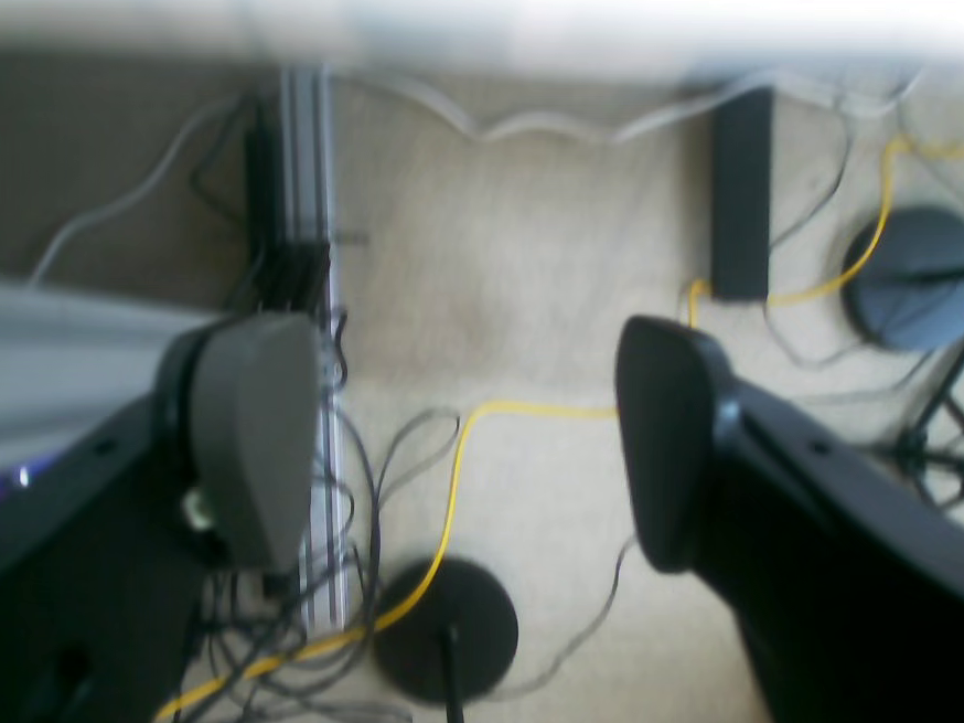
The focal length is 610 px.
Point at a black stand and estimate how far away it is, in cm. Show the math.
Pixel: (445, 652)
Opposite edges: (375, 644), (495, 685)
Size in the image = sqrt((495 - 375)^2 + (685 - 644)^2) = 127 px
True size: about 19.0 cm
Distance = focal length * true size / size in the image = 610 * 19.0 / 127 = 91.3 cm
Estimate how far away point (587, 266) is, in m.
0.893
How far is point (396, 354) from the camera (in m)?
0.880
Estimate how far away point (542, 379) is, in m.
0.900
